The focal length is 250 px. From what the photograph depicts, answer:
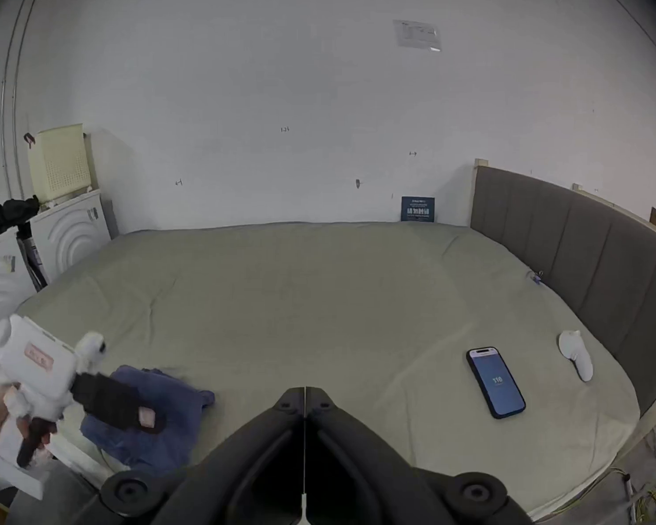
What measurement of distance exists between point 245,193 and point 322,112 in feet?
1.856

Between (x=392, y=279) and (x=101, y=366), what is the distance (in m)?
0.749

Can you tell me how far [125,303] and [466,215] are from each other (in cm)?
152.8

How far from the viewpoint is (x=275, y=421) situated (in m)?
0.075

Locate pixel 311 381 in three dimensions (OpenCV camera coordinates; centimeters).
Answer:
(-2.5, 19.5, 37.9)

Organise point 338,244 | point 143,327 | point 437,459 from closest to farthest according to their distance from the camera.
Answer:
point 437,459, point 143,327, point 338,244

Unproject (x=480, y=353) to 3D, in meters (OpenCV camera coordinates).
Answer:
(0.296, 0.167, 0.406)

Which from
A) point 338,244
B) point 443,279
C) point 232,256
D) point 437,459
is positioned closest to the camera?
point 437,459

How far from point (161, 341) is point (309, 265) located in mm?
465

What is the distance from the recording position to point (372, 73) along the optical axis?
961mm

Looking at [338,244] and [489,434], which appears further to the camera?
[338,244]

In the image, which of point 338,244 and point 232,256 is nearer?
point 232,256

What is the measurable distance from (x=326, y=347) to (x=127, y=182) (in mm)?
1626

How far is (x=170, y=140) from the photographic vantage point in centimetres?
110.5

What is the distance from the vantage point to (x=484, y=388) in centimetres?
33.7

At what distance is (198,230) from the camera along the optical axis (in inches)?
47.39

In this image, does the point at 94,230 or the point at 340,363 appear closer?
the point at 340,363

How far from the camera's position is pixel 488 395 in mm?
324

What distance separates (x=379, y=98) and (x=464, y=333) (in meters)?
1.071

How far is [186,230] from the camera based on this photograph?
3.942 feet

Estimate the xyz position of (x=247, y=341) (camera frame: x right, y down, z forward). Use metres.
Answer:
(-0.158, 0.155, 0.459)

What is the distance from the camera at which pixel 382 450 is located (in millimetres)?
59

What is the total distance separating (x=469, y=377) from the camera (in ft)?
1.211
